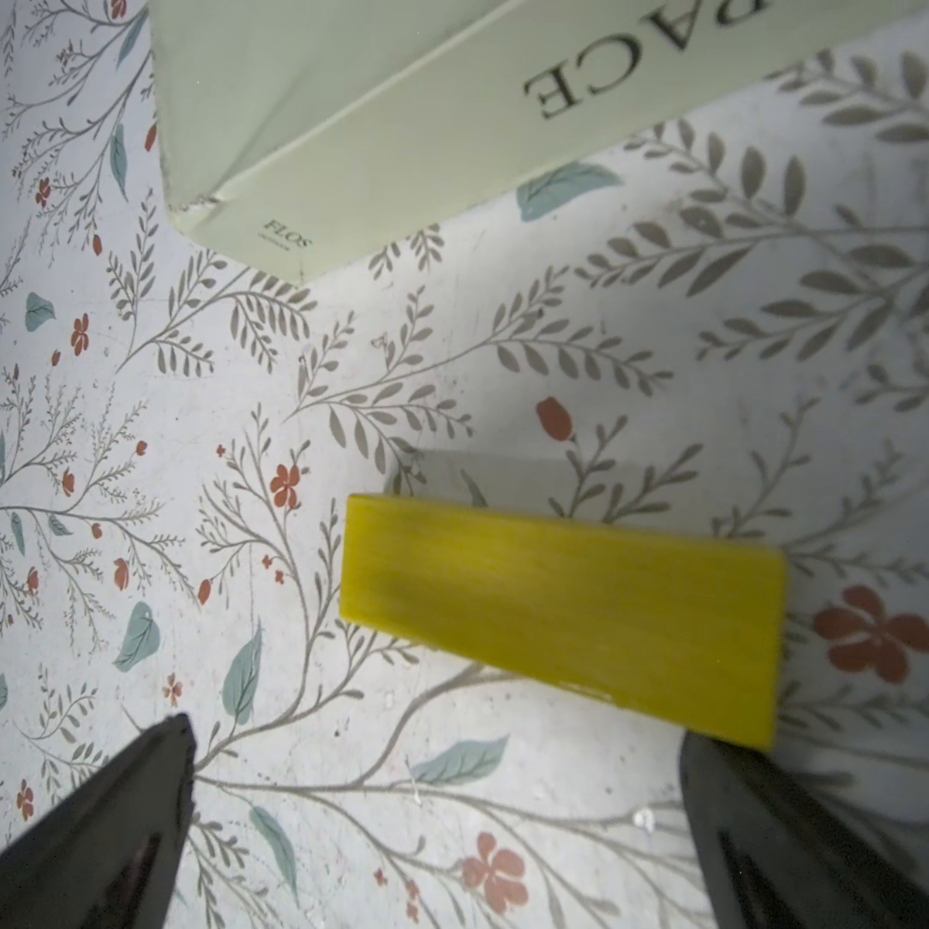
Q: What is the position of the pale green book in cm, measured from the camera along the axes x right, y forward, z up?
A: (-2.2, 9.9, 6.2)
